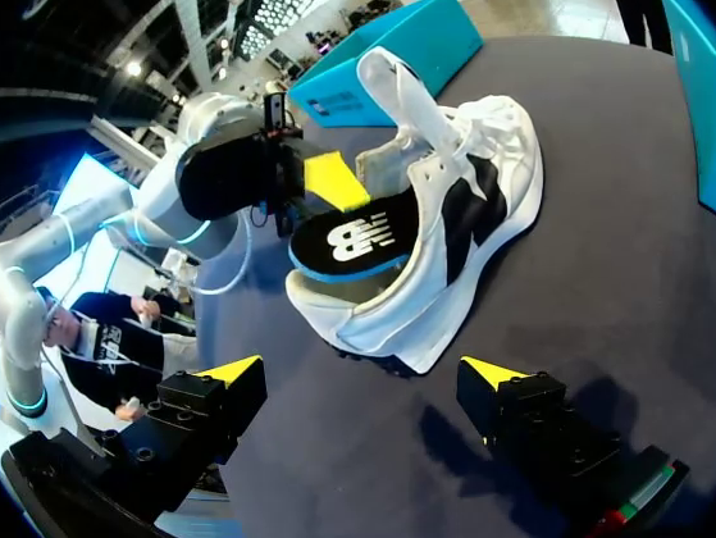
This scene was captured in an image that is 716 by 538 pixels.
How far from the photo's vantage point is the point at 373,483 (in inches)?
7.12

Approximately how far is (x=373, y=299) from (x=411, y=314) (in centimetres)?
2.7

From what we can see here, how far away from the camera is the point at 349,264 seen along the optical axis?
0.142 m

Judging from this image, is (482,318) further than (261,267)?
No

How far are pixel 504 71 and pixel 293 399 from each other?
558 mm

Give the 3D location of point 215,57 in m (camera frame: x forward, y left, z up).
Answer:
(4.647, 3.752, 5.489)

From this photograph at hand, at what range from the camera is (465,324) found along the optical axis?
0.664 feet

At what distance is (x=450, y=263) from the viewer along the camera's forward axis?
171 mm

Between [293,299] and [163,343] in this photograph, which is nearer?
[293,299]

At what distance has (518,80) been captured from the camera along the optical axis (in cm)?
26.7

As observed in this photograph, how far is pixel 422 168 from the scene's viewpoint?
148mm

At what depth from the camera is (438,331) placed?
0.192 meters

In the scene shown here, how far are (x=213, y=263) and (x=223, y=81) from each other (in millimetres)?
7260

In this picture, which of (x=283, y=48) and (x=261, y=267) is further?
(x=283, y=48)

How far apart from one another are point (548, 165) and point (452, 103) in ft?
0.693

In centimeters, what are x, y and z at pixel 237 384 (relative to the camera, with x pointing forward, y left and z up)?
(8.2, 4.2, -4.1)

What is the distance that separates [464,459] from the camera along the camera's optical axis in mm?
150
